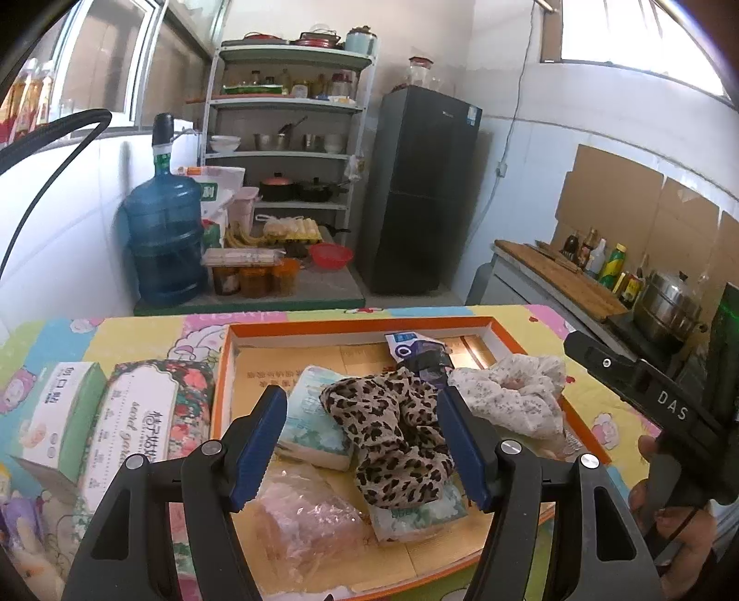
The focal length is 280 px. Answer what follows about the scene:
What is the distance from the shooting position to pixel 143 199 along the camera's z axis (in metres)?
0.582

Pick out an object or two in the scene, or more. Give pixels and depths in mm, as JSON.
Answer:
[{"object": "orange-rimmed box", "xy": [360, 324], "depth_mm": 282}, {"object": "pale tissue pack", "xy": [314, 416], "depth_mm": 177}, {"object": "white scrunchie", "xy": [513, 398], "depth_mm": 173}, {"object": "floral tissue box", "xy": [143, 426], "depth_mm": 114}, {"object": "leopard-print scrunchie", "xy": [393, 439], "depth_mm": 140}]

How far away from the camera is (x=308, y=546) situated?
105 mm

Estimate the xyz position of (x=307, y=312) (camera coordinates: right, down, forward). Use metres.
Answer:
(-0.069, -0.005, 0.342)

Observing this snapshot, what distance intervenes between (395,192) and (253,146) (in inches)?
40.04

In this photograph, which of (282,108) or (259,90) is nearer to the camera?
(259,90)

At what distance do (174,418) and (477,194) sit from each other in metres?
2.196

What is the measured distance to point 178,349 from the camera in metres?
0.246

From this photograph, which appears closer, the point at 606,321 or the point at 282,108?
the point at 606,321

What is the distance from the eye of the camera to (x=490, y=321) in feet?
1.076

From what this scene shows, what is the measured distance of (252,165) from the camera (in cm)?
169.1

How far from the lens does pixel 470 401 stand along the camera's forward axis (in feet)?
0.588

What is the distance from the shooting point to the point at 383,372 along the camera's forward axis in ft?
0.872

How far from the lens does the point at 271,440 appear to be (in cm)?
9.2

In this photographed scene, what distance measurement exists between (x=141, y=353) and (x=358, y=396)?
0.237 m

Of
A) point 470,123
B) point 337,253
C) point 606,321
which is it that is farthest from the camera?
point 470,123

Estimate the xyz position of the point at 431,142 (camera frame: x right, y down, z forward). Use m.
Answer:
(0.415, -1.088, 1.504)

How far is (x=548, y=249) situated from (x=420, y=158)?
3.113ft
